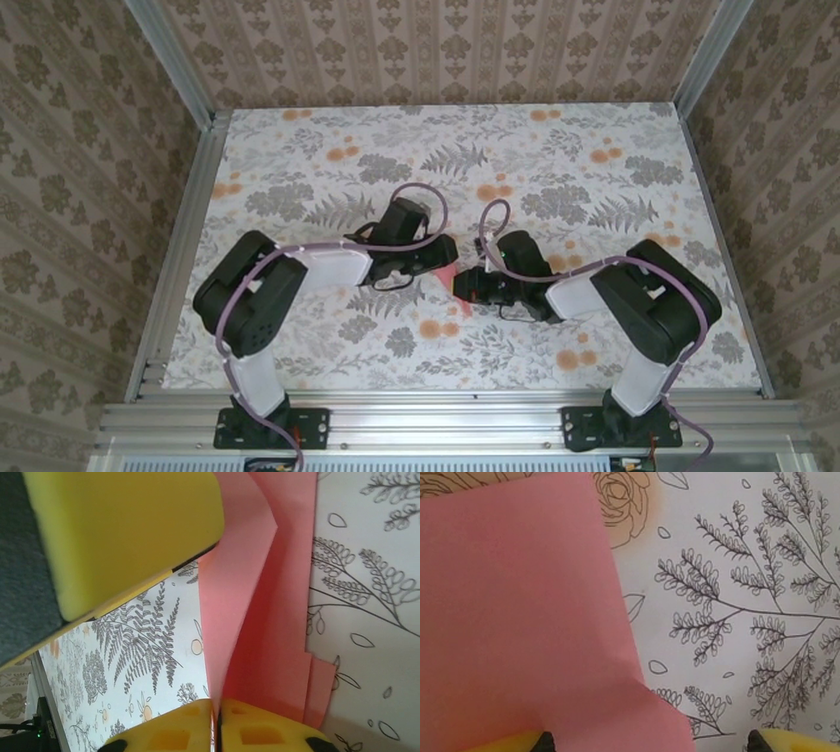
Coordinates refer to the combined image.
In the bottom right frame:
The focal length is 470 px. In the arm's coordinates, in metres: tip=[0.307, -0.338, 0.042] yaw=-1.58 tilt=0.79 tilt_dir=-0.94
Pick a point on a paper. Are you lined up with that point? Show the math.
Paper: pixel (472, 615)
Going straight down, the gripper lands at: (600, 726)
Error right in the picture ≈ -0.028 m
Error up in the picture ≈ 0.028 m
Picture right, in the arm's axes = (cos(yaw), sin(yaw)) = (cos(-1.58), sin(-1.58)) = (-0.009, -1.000)
Picture up, in the arm's axes = (-sin(yaw), cos(yaw)) = (1.000, -0.009)
Move = error right × picture right + error up × picture up = -0.028 × (-0.009, -1.000) + 0.028 × (1.000, -0.009) = (0.028, 0.028) m
Goal = tip + move = (0.307, -0.338) + (0.028, 0.028) = (0.335, -0.310) m
Distance to move = √(0.028² + 0.028²) = 0.040 m
Lined up (within 0.02 m)? 0.040 ≥ 0.02, so no
